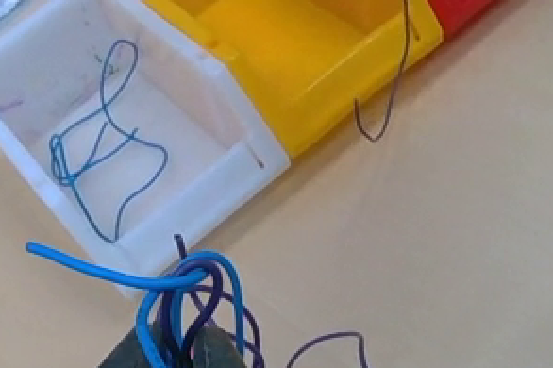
For the white bin at (27, 85), the width is 118 millimetres.
Going straight from the white bin at (27, 85) to the yellow bin at (308, 36) covers 188 millimetres.
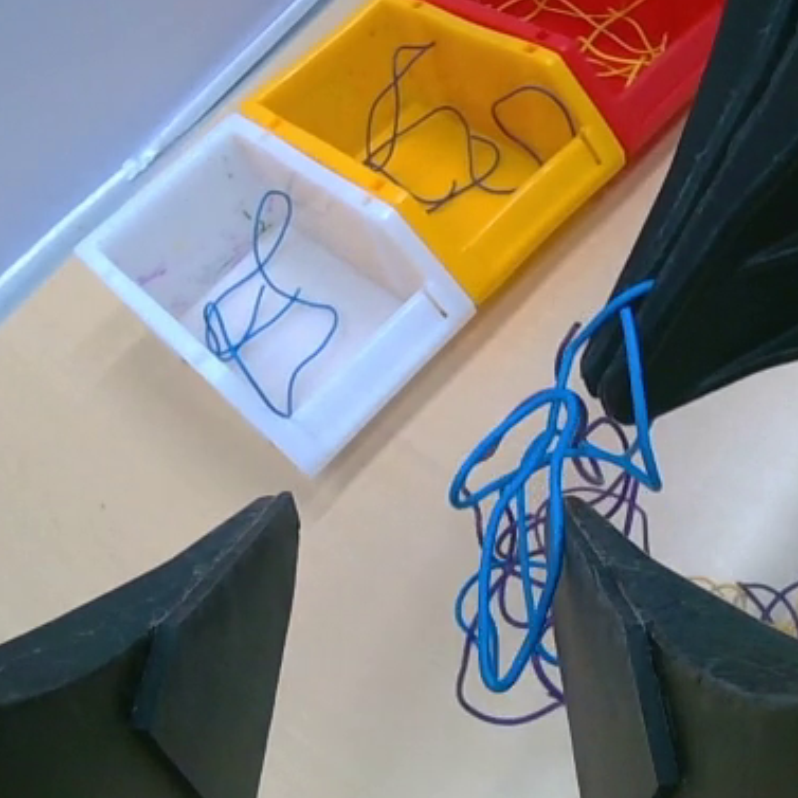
Going straight from the white bin at (174, 248) to the yellow bin at (479, 94) covers 198 millimetres.
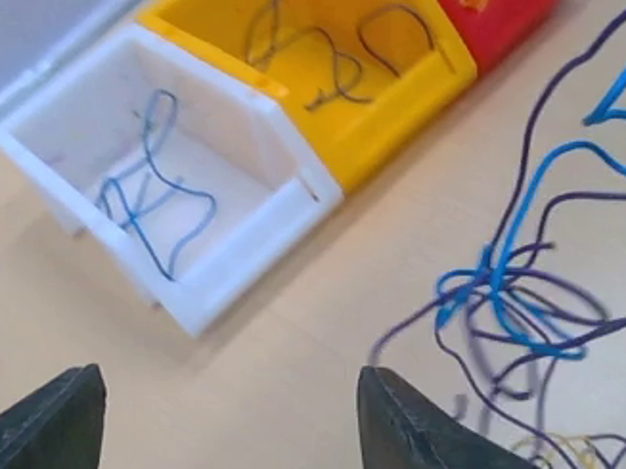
Going straight from the white bin at (234, 148) to the yellow bin at (305, 20) covers 130 millimetres.
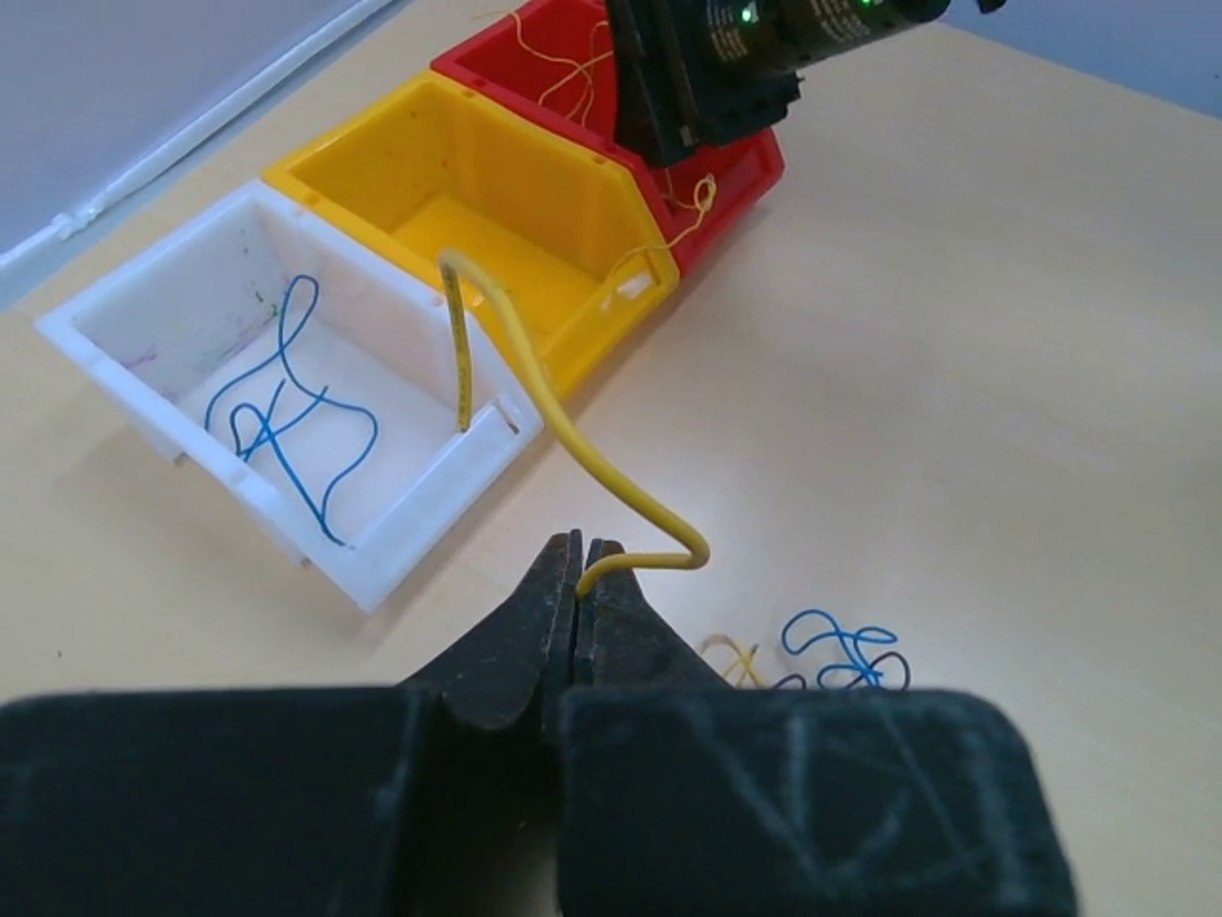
Going straight from the yellow bin at (434, 170) to the white bin at (180, 319) covers 172 millimetres.
